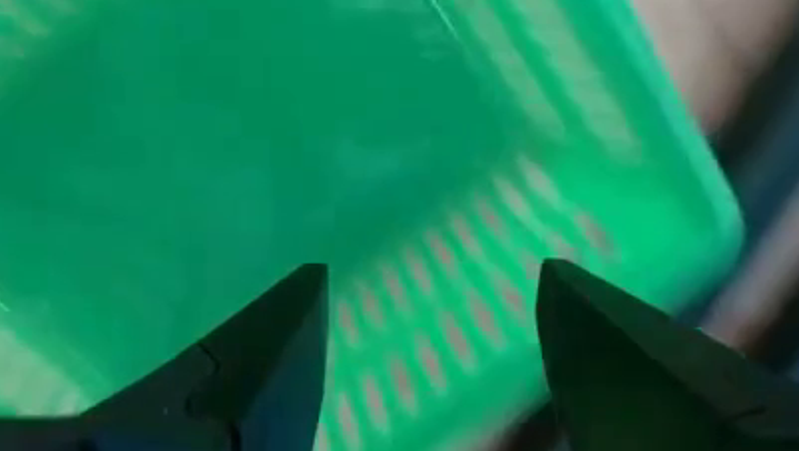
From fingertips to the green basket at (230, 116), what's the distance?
Approx. 7.0 cm
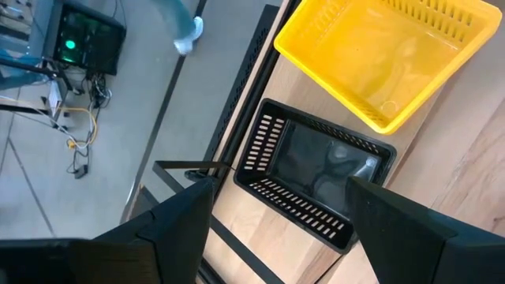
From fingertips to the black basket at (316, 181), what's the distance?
Approx. 22.2 cm
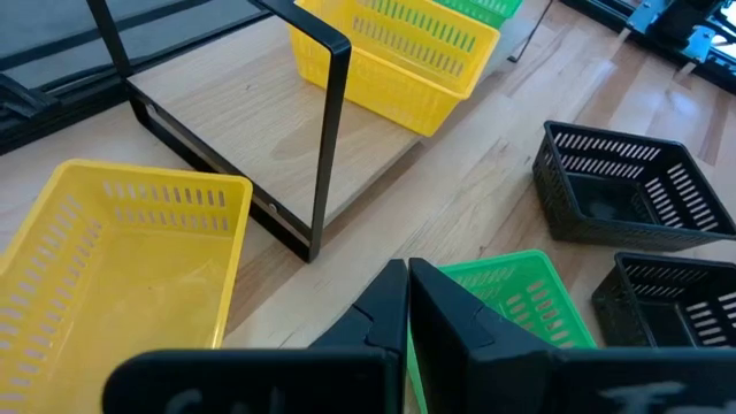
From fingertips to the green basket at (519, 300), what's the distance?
Approx. 19.9 cm
